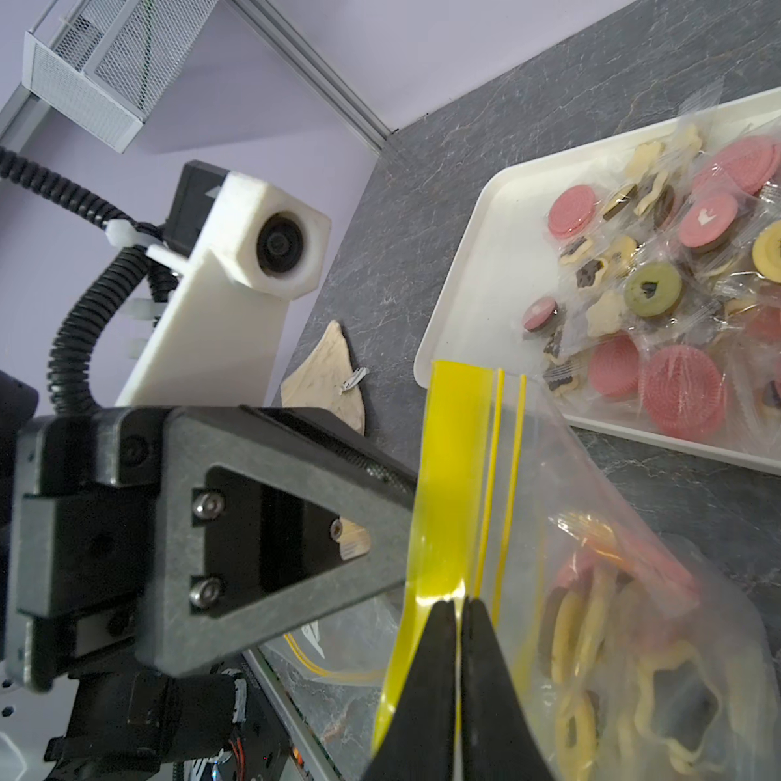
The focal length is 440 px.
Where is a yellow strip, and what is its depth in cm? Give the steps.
Pixel: (451, 551)
Opposite edges: (408, 556), (469, 566)
Size in the image = sqrt((469 - 408)^2 + (566 - 556)^2) = 62 px
True size: about 1.4 cm
Depth = focal length * true size / size in the image = 440 * 1.4 / 62 = 9.9 cm
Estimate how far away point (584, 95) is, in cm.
44.3
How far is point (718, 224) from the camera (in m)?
0.23
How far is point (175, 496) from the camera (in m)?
0.10
